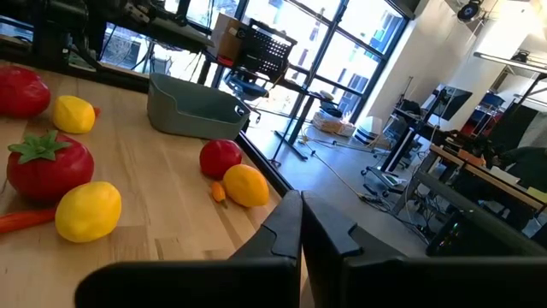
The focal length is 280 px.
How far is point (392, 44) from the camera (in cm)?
511.8
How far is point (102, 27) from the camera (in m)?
0.781
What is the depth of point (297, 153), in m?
3.609
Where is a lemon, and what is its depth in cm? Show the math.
Pixel: (88, 212)
Endpoints: (88, 183), (88, 240)
Size in pixels = 240 - 183 = 57 px
True size ≈ 5.2 cm
Distance from the camera = focal length · true size / size in pixels = 280 · 5.2 / 57 = 25.5 cm
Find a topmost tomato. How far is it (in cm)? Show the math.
Pixel: (220, 151)
Endpoints: (202, 171), (235, 143)
Size in pixels = √((235 - 202)² + (171 - 143)²) = 43 px
True size ≈ 7.1 cm
Distance from the camera = focal length · true size / size in pixels = 280 · 7.1 / 43 = 46.2 cm
